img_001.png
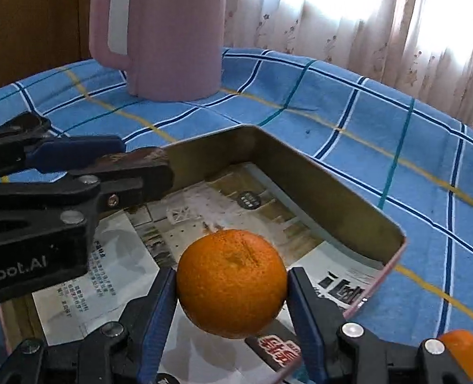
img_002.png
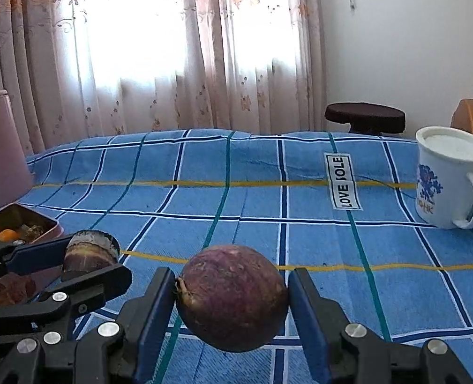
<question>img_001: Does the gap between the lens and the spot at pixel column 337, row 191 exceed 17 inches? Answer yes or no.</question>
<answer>no</answer>
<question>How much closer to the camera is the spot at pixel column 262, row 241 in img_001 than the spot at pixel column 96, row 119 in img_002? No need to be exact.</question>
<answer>38 inches</answer>
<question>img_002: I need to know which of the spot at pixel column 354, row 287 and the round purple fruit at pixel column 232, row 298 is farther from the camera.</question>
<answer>the spot at pixel column 354, row 287</answer>
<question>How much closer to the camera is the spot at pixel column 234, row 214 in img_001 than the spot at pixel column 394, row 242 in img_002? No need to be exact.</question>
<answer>2 inches</answer>
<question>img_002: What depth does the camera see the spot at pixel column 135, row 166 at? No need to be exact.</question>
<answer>18 inches</answer>
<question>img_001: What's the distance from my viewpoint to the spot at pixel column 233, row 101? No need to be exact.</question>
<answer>15 inches</answer>
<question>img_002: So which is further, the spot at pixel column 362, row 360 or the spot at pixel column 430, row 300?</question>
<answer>the spot at pixel column 430, row 300</answer>
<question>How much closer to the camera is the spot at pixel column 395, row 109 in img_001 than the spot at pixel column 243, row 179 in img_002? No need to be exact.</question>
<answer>3 inches</answer>
